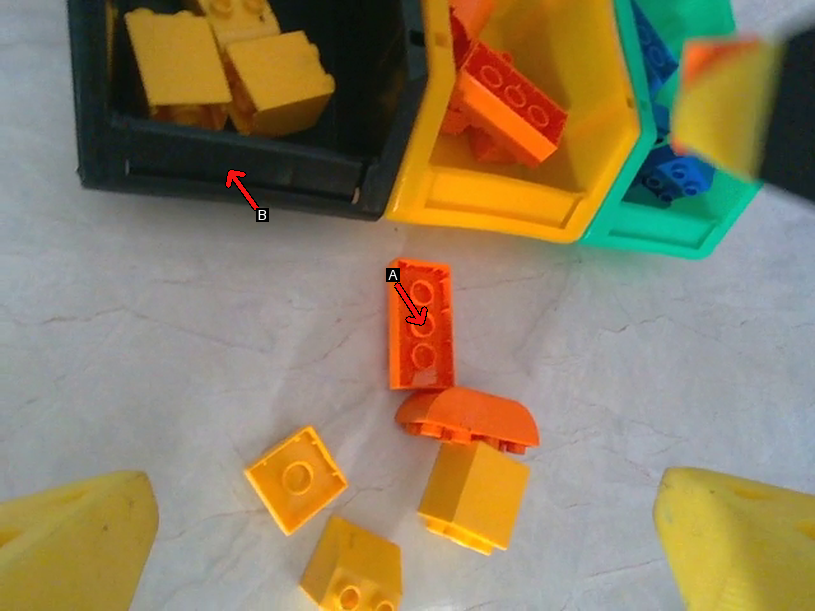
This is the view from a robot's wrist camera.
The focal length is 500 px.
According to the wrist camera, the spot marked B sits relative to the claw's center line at 3.4 cm up.
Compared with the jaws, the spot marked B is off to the left.
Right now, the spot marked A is 16.1 cm from the gripper tips.
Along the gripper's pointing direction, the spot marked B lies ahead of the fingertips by 13.3 cm.
